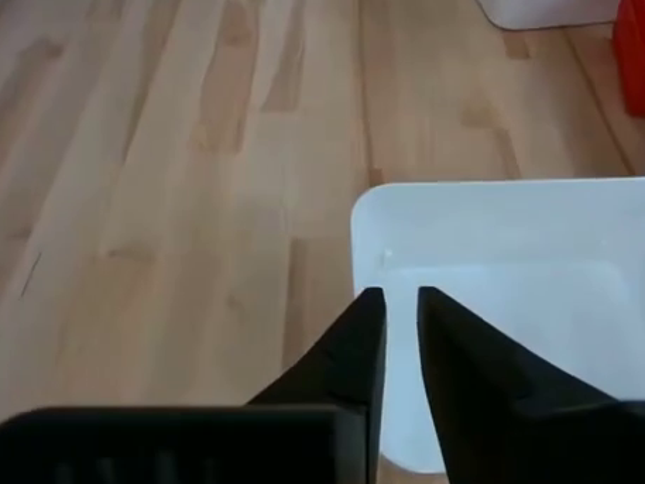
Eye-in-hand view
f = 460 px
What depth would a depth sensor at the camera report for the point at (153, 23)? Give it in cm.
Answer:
46.3
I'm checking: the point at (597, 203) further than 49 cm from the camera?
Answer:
No
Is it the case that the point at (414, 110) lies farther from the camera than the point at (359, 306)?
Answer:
Yes
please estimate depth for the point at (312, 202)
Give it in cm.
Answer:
33.3
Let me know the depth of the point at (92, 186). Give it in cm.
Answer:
34.8
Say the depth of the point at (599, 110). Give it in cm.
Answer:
37.9
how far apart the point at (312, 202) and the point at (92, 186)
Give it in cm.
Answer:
16.1
